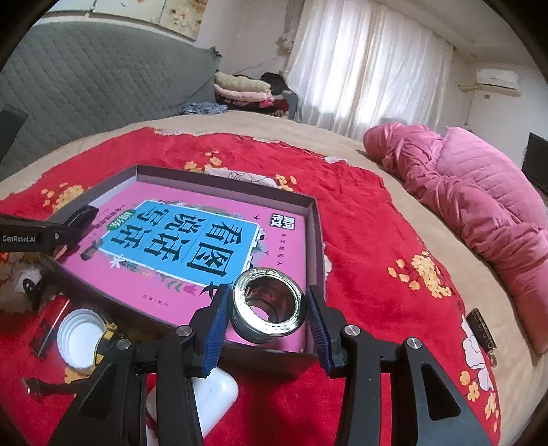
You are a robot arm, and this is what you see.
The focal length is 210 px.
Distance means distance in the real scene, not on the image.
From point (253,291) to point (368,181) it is 0.517m.
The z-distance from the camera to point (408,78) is 1.723m.
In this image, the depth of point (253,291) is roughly 0.121m.
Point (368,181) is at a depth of 0.520m.
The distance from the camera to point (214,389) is 0.096m.
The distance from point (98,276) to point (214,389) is 0.143m.
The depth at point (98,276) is 0.144m.
